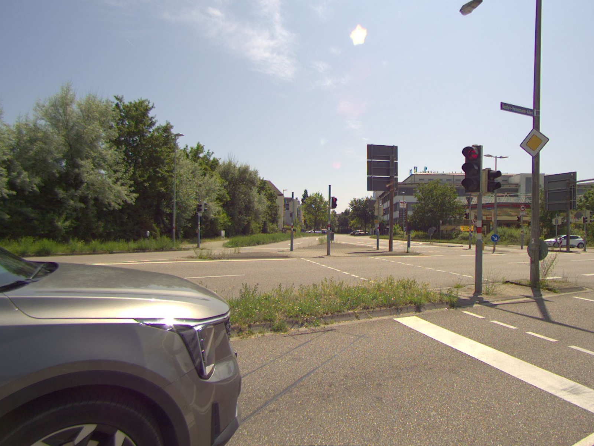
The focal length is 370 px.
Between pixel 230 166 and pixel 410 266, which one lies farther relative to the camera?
pixel 230 166

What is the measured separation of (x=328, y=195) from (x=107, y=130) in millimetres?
14945

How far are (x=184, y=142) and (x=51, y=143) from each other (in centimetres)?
1549

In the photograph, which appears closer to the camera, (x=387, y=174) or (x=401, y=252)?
(x=401, y=252)

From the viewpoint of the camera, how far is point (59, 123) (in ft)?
71.9

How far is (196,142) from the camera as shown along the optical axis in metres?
35.4

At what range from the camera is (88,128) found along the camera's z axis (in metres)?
21.8

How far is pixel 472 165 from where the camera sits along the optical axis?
8718mm

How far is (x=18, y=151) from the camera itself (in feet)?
65.5

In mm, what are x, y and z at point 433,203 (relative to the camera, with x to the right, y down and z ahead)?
(21884, -3060, 56973)

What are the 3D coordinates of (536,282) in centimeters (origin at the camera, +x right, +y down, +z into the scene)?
(642, 153, 938)

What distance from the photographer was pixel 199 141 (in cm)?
3633

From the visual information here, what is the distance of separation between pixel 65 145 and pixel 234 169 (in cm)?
2426

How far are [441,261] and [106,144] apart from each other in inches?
849

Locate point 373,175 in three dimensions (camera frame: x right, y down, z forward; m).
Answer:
(5.08, -2.98, 23.83)

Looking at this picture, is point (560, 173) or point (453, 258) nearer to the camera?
point (453, 258)

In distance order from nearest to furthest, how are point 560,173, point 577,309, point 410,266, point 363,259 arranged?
1. point 577,309
2. point 410,266
3. point 363,259
4. point 560,173

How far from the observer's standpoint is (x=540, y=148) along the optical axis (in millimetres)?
9756

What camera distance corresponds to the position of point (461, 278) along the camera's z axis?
34.1 ft

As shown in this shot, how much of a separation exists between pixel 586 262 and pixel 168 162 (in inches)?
1035

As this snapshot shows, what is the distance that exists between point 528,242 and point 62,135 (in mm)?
48533

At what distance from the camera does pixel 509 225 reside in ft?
159

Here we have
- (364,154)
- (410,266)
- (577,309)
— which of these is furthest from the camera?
(364,154)
